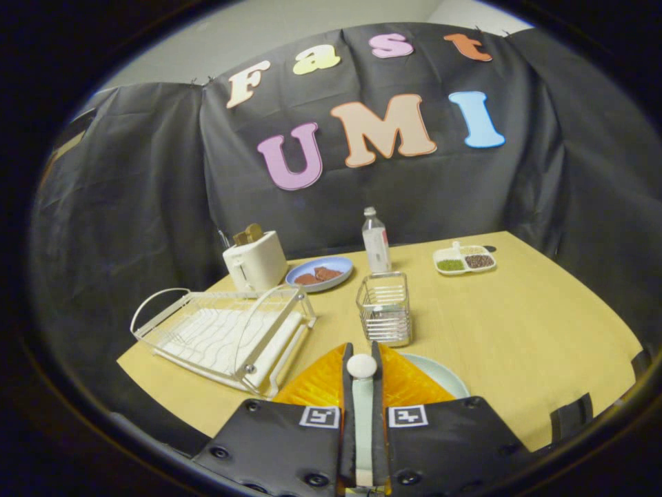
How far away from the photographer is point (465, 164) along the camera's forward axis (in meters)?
0.63

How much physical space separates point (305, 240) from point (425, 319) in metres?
0.70

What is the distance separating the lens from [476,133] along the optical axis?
567mm

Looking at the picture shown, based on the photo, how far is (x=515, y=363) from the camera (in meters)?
0.19

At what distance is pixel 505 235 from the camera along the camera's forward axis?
0.57 metres

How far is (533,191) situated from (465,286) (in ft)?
1.79

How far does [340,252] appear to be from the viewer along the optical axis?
0.94m

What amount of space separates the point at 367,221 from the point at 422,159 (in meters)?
0.40

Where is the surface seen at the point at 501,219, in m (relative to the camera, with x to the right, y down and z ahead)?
(0.582, -0.126, 0.614)

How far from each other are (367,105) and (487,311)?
845 mm

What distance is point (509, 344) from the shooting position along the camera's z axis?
0.753 feet

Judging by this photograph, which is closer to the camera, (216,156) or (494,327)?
(494,327)

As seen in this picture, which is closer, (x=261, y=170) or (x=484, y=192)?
(x=484, y=192)

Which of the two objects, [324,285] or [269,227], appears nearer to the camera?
[324,285]

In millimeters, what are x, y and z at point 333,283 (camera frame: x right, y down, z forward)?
(5, 100, 563)

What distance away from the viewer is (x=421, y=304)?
41.2 centimetres

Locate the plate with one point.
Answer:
[440, 376]

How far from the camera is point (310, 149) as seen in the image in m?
0.82
